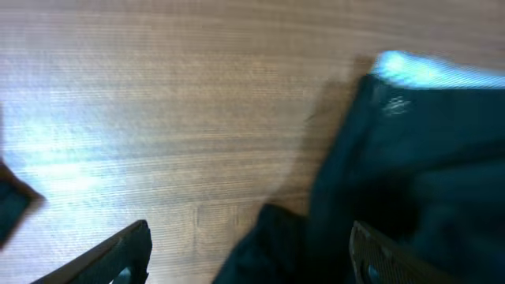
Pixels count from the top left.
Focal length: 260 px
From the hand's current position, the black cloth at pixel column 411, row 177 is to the right.
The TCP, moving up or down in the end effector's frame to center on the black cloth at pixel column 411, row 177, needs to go 8 centimetres down.
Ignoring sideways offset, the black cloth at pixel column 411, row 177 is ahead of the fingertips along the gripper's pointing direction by 16 centimetres.
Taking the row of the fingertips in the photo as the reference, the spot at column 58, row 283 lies below it.
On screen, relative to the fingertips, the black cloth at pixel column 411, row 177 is higher.
